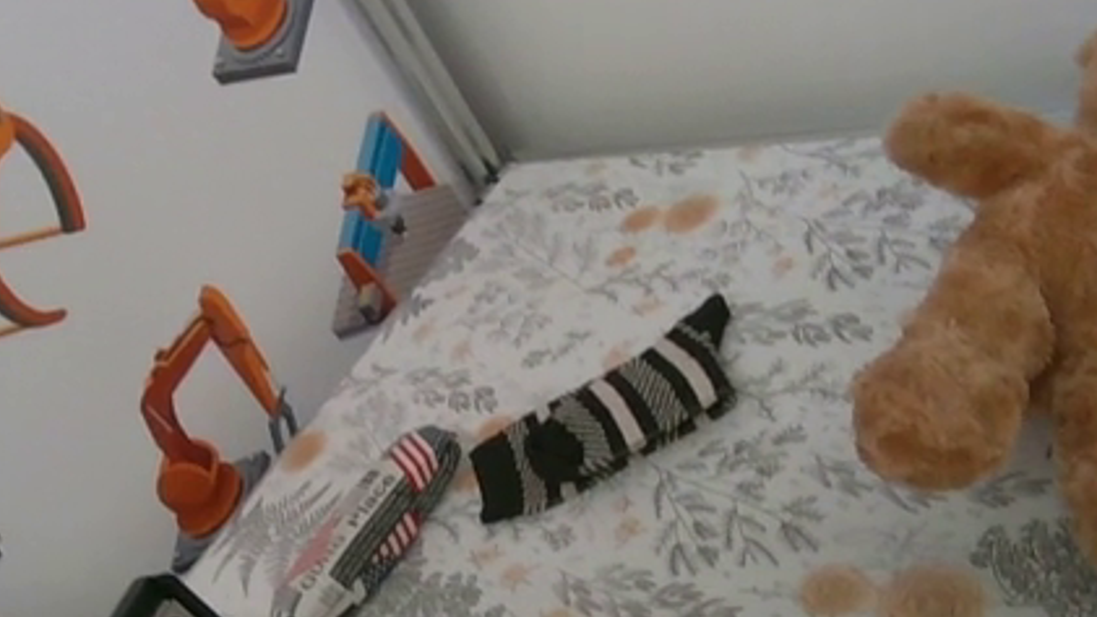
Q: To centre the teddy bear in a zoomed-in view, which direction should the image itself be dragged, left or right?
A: left
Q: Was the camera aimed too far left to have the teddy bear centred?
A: yes
